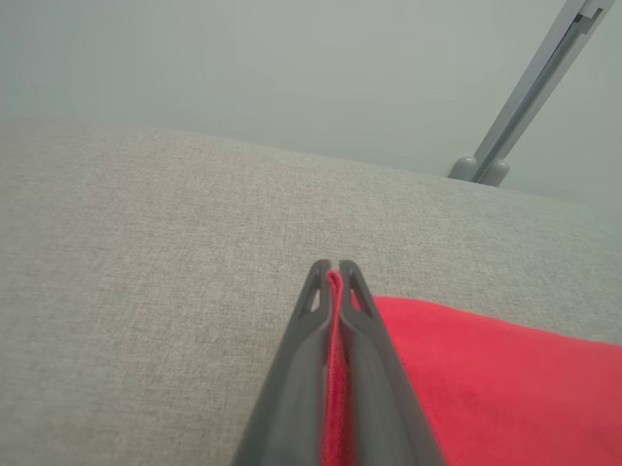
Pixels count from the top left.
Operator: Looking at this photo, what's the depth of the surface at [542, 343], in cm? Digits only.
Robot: 15.7
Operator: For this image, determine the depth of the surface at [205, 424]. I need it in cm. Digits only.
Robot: 12.0
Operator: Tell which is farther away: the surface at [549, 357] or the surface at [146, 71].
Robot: surface at [146, 71]
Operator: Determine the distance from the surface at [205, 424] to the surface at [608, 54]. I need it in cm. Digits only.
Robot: 66.4
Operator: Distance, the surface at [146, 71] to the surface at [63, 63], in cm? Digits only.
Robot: 11.5
